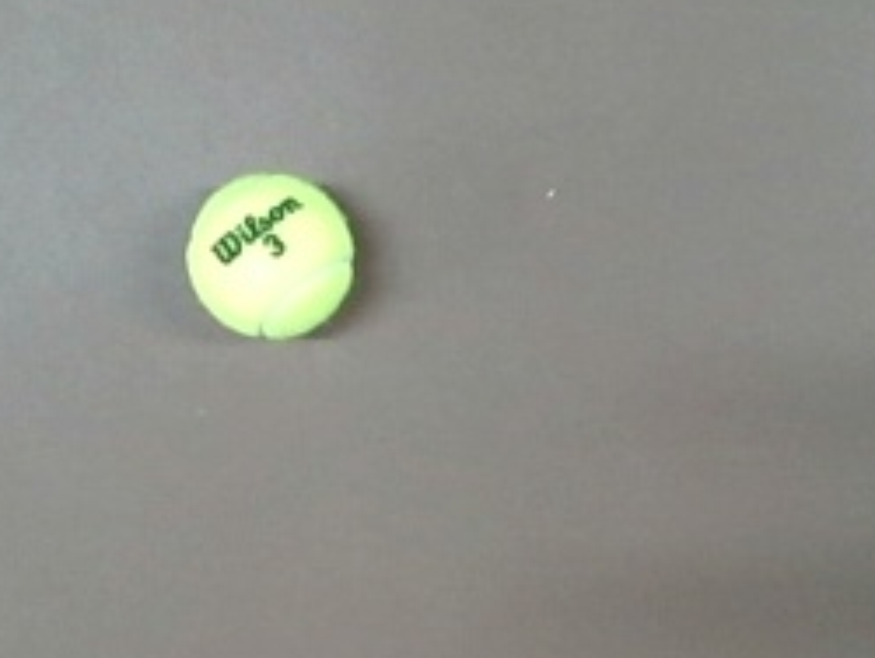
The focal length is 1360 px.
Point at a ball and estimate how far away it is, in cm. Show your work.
Pixel: (271, 239)
Edges: (187, 257), (351, 257)
Size in pixels = 351 - 187 = 164 px
Physical size ≈ 6.7 cm
Depth = focal length × physical size / size in pixels = 1360 × 6.7 / 164 = 55.6 cm
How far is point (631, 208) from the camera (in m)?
0.598
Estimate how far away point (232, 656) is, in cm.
63.2
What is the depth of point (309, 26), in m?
0.590
